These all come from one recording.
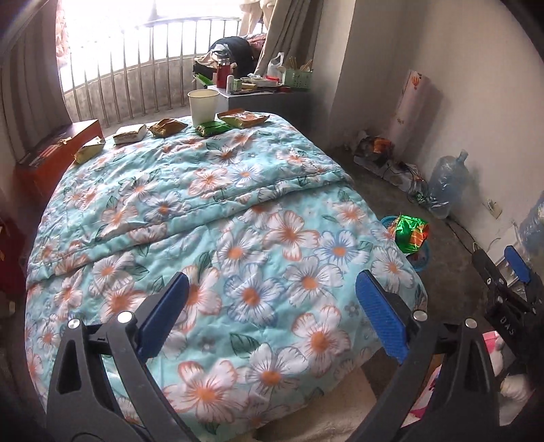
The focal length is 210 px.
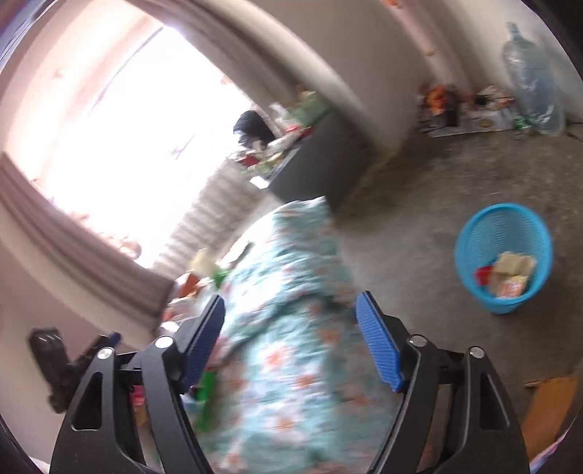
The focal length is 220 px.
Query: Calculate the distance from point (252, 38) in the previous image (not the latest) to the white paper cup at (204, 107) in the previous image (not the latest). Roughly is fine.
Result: 1549 mm or so.
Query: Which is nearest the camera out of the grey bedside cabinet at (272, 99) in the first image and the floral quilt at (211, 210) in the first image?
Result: That would be the floral quilt.
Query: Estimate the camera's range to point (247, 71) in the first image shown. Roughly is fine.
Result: It's 1262 mm away.
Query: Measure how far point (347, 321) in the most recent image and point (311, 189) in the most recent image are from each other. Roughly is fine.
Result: That's roughly 926 mm.
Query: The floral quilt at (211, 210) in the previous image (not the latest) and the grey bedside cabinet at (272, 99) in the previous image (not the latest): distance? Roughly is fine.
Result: They're about 1049 mm apart.
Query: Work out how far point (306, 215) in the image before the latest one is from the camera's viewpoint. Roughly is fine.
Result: Point (306, 215) in the image before the latest one sits about 292 mm away.
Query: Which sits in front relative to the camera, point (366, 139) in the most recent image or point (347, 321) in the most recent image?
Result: Point (347, 321) in the most recent image is the nearer one.
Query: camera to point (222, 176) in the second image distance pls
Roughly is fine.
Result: Point (222, 176) in the second image sits about 2308 mm away.
